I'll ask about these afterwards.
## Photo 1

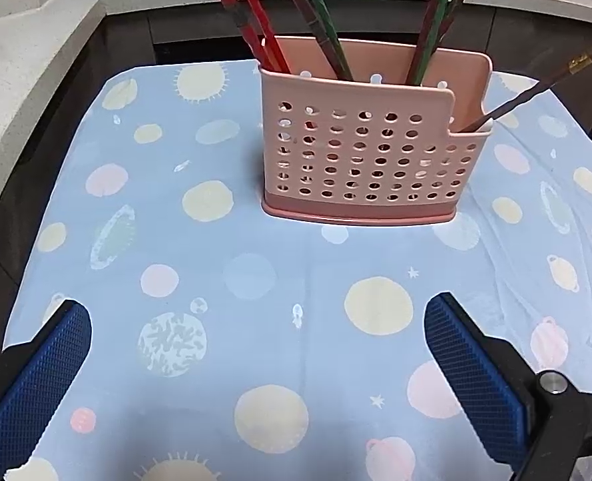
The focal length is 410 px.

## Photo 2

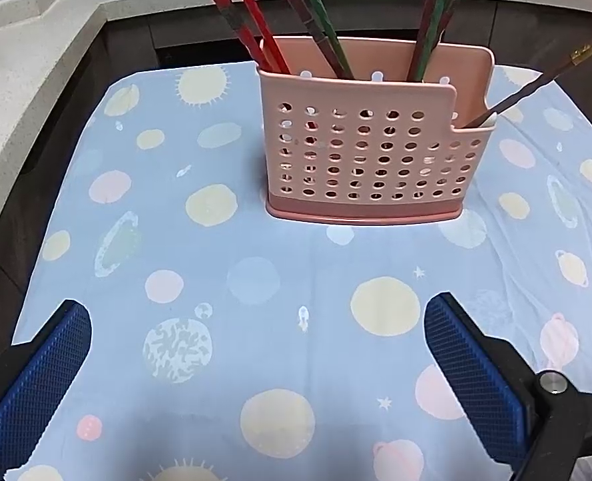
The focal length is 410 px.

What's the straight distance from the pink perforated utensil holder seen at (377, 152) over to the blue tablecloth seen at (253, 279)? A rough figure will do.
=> approximately 5 inches
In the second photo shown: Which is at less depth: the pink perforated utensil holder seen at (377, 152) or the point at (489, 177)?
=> the pink perforated utensil holder seen at (377, 152)
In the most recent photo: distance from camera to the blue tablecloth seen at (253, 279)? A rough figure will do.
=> approximately 13 inches
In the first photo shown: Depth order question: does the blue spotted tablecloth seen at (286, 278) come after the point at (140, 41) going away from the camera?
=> no
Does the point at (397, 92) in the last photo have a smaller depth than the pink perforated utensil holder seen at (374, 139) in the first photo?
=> yes
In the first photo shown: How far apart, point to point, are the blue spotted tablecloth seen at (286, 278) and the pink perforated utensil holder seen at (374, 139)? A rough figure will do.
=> approximately 5 inches
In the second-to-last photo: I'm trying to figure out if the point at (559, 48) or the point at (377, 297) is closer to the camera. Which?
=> the point at (377, 297)
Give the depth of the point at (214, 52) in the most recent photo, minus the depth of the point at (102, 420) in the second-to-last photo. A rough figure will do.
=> 19 inches
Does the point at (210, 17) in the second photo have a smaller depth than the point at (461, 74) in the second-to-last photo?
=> no
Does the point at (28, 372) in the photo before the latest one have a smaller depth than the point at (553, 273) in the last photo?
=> yes
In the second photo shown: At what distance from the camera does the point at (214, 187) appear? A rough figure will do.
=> approximately 15 inches
